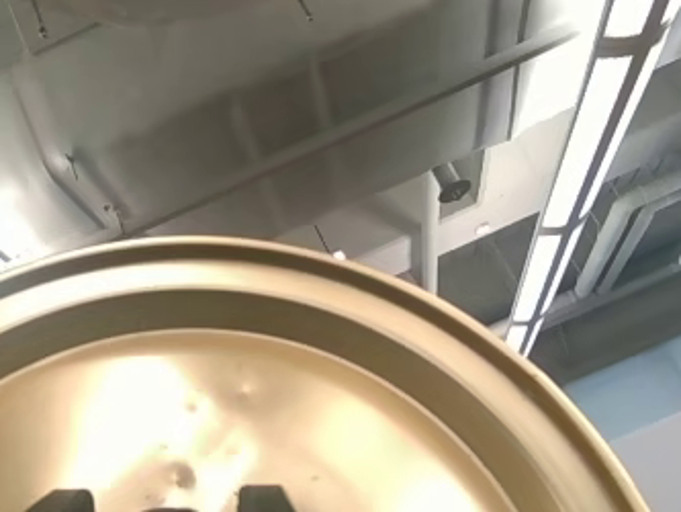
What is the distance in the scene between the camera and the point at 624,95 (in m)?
2.542

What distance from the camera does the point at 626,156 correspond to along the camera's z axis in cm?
466.8

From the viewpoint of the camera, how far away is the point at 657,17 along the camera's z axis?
7.265 feet

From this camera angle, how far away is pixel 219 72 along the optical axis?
204.4cm

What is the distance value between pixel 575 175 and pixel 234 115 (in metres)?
1.419

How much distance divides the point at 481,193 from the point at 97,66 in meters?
2.687

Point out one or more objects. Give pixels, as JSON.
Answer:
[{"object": "lid", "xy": [203, 427]}]

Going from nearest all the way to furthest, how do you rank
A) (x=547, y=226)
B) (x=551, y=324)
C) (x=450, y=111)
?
(x=450, y=111), (x=547, y=226), (x=551, y=324)

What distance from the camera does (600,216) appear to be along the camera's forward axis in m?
4.960

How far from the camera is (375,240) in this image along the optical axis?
14.319 feet

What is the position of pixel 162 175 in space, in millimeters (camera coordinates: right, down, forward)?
(-507, -228, 2245)

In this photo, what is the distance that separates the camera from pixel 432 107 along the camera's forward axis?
249.1cm

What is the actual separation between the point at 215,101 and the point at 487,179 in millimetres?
2417

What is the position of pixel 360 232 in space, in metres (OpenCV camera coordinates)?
(0.097, -0.117, 4.229)

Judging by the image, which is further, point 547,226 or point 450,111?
point 547,226

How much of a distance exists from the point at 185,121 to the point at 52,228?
20.06 inches

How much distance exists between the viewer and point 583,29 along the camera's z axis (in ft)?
8.014

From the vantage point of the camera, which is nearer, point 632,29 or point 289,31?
point 289,31
